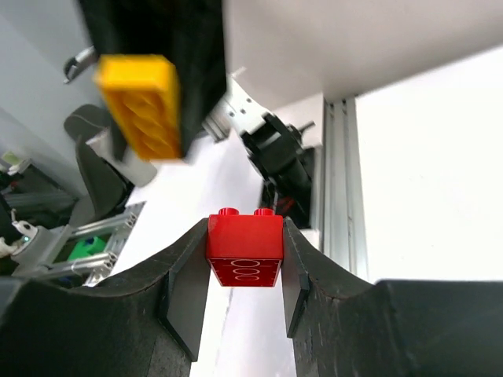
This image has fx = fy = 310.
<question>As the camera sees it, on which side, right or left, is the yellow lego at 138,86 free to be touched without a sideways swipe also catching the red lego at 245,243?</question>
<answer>Left</answer>
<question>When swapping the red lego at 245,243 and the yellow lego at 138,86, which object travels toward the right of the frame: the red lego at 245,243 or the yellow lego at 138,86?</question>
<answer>The yellow lego</answer>
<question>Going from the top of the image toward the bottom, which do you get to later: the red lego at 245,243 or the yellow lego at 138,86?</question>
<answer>The red lego</answer>
